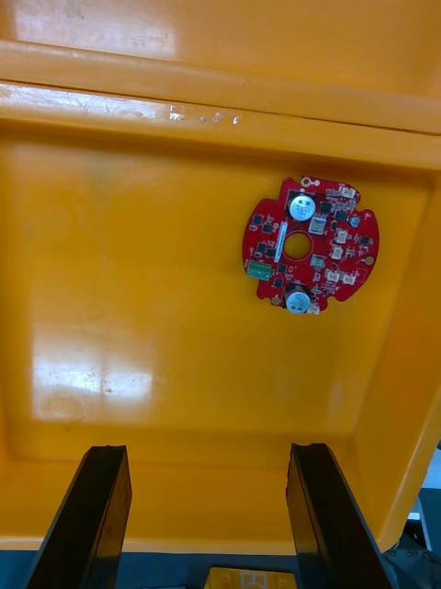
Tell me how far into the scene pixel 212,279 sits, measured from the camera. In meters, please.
0.261 meters.
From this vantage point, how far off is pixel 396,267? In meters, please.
0.264 meters.
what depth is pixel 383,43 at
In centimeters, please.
21.3 centimeters.
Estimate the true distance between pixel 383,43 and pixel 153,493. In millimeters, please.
361 millimeters.
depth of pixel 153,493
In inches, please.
11.7 inches.
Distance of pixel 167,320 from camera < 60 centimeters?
Yes.
